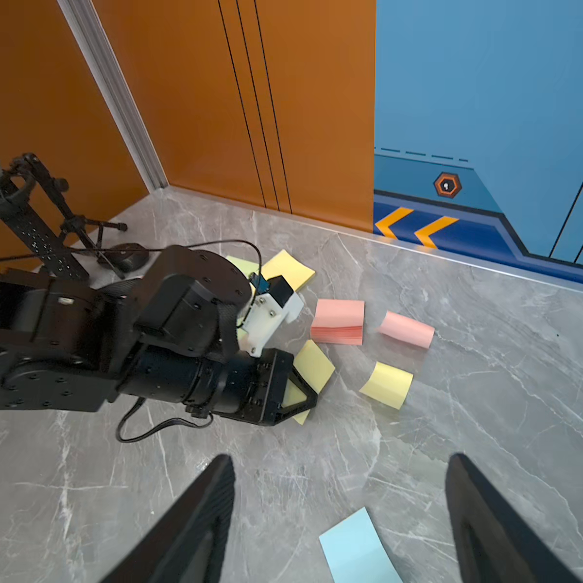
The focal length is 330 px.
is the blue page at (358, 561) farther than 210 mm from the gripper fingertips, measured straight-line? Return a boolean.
true

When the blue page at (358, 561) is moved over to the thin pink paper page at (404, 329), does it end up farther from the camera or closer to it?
farther

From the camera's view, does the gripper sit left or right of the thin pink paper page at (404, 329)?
left

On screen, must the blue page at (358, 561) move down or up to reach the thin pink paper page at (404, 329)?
up

